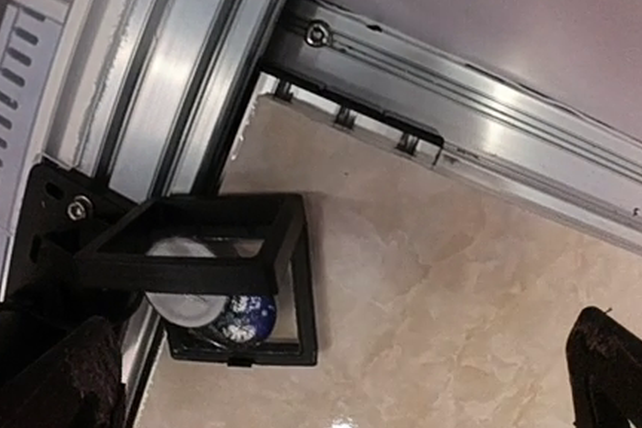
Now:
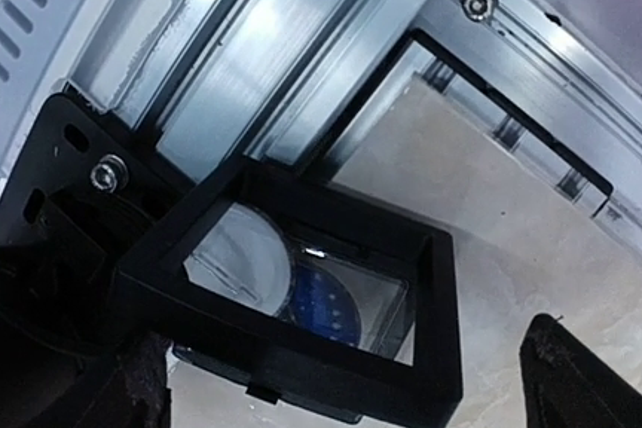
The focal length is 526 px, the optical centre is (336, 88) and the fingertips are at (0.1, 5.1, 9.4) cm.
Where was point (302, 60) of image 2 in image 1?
[185, 104]
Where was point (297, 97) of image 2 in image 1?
[191, 130]
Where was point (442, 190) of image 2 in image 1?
[296, 169]
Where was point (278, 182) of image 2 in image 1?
[180, 204]
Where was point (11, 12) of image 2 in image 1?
out of view
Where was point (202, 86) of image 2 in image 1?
[128, 137]
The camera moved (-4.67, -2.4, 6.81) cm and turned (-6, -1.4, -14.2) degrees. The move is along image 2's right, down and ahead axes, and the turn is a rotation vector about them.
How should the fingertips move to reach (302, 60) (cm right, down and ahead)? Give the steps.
Match in image 1: (185, 104)
Lens distortion: small
With the camera's turn undone = (185, 104) rotated by (6, 1.4, 14.2) degrees = (205, 13)
Disparity in x = 205 - 302 = -97 px
Pixels from centre = 205 - 336 = -131 px
Depth = (focal length * move right - pixels from centre * move ahead) / disparity = (526 * (-4.67) - (-131) * 6.81) / (-97) = (-2456.42 - (-892.11)) / (-97) = -1564.31 / (-97) = 16.1 cm
Right of the camera = (x - centre x) * depth / focal length = (302 - 336) * 16.1 / 526 = -1.0 cm
Down from the camera = (y - centre y) * depth / focal length = (60 - 88) * 16.1 / 526 = -0.9 cm
Offset = (right, down, depth) - fingertips = (-1.0, -0.9, 16.1) - (0.1, 5.1, 9.4) = (-1.1, -6.0, 6.7) cm
Would closing now pinch that exact spot? no
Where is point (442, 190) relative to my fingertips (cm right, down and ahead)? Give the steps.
Match in image 1: (296, 169)
Lens distortion: small
With the camera's turn undone = (296, 169) rotated by (6, 1.4, 14.2) degrees = (297, 103)
Disparity in x = 297 - 442 = -145 px
Pixels from centre = 297 - 336 = -39 px
Depth = (focal length * move right - pixels from centre * move ahead) / disparity = (526 * (-4.67) - (-39) * 6.81) / (-145) = (-2456.42 - (-265.59)) / (-145) = -2190.83 / (-145) = 15.1 cm
Right of the camera = (x - centre x) * depth / focal length = (442 - 336) * 15.1 / 526 = 3.0 cm
Down from the camera = (y - centre y) * depth / focal length = (190 - 88) * 15.1 / 526 = 2.9 cm
Offset = (right, down, depth) - fingertips = (3.0, 2.9, 15.1) - (0.1, 5.1, 9.4) = (2.9, -2.2, 5.7) cm
Would closing now pinch that exact spot? no
